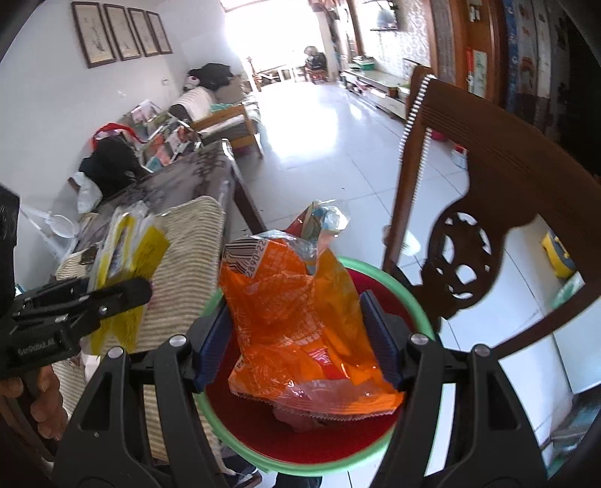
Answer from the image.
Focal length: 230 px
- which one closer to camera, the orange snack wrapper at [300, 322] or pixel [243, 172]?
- The orange snack wrapper at [300, 322]
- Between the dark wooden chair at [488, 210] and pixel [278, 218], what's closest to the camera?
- The dark wooden chair at [488, 210]
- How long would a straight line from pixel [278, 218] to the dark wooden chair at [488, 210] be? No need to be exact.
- 1.4 m
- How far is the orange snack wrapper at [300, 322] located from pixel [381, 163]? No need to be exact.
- 1.8 m
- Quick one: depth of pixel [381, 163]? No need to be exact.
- 1.7 m
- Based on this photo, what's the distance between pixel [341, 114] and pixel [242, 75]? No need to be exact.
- 1.8 m
